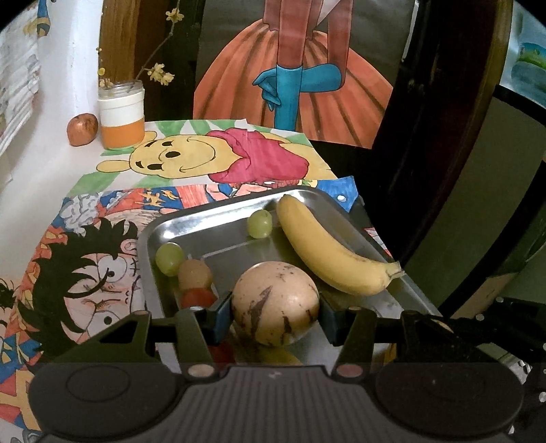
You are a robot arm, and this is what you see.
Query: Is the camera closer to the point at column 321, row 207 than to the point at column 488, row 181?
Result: Yes.
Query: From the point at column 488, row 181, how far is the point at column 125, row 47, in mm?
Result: 877 mm.
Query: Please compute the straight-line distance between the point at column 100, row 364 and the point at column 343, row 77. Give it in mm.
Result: 792 mm.
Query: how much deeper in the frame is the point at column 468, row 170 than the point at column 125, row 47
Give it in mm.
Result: 247 mm.
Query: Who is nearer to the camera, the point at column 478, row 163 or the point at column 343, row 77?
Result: The point at column 478, row 163.
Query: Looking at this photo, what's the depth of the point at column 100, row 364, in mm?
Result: 53 mm.
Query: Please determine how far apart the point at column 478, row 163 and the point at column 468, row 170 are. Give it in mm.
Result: 47 mm.
